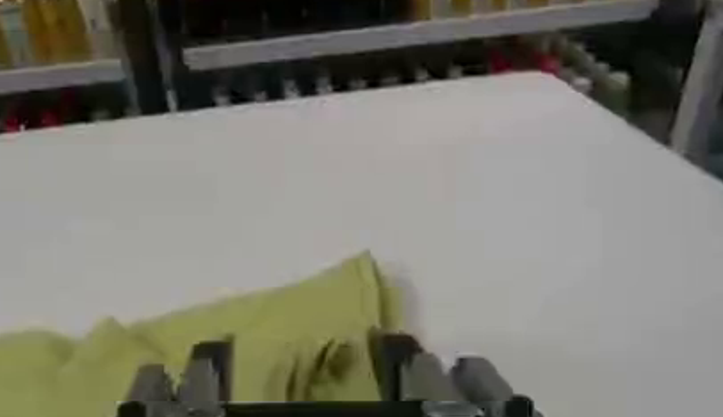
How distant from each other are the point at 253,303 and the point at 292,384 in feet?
0.22

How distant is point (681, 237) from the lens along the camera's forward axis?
395mm

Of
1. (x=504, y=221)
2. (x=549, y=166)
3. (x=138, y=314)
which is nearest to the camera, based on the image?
(x=138, y=314)

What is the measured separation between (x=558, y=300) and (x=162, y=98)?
828 mm

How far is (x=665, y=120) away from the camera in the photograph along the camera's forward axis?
3.983 feet

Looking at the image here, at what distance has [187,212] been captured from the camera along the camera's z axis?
0.43 m

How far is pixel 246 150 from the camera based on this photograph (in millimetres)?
523

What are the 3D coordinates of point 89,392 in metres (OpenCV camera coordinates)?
(-0.133, 0.090, 0.272)

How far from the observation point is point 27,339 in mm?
293

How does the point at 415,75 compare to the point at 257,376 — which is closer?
the point at 257,376

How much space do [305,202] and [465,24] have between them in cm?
78.4

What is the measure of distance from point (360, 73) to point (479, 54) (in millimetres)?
257

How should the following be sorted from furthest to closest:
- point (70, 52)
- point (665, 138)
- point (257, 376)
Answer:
1. point (665, 138)
2. point (70, 52)
3. point (257, 376)

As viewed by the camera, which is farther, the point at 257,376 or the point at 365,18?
the point at 365,18

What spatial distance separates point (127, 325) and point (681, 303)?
305mm

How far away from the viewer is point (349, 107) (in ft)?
1.98

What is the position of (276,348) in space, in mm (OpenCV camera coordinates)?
(-44, 71, 296)

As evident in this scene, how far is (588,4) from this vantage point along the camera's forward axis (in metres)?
1.14

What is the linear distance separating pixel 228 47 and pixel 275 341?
0.86m

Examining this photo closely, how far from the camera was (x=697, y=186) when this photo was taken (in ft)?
1.48

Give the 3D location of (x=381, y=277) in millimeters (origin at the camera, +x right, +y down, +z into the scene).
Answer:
(11, 42, 364)

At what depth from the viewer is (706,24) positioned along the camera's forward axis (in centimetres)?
103.1
